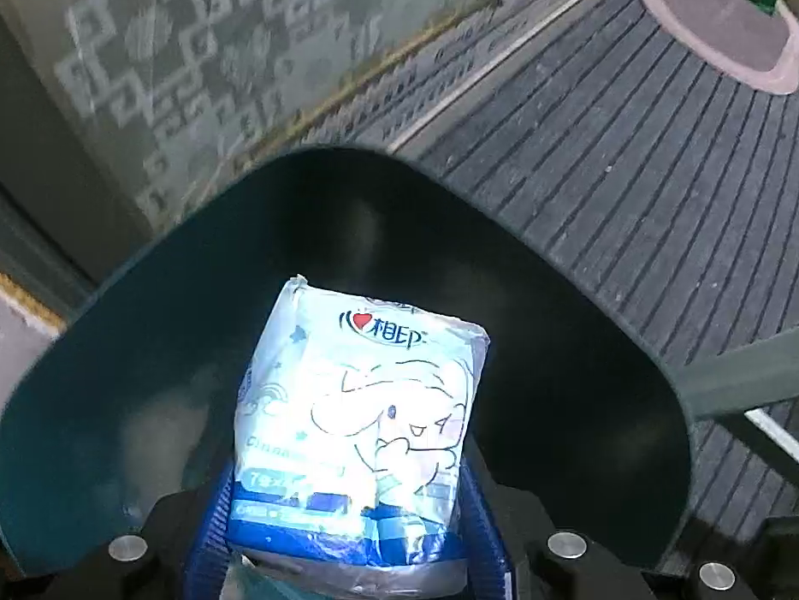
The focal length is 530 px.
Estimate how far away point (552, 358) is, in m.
0.221
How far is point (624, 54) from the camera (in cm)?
62.7
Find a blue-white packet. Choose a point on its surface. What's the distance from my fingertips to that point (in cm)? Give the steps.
Where the fingertips would meet: at (349, 454), depth ≈ 12.9 cm
Blue-white packet: at (358, 395), depth ≈ 11.4 cm
Forward = object depth − fingertip depth = 11.4 − 12.9 = -1.5 cm
Right of the fingertips ≈ 0.2 cm
Down from the fingertips ≈ -1.8 cm
Straight-line distance = √(forward² + right² + down²) = √((-1.5)² + 0.2² + (-1.8)²) = 2.4 cm
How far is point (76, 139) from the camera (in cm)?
23.9
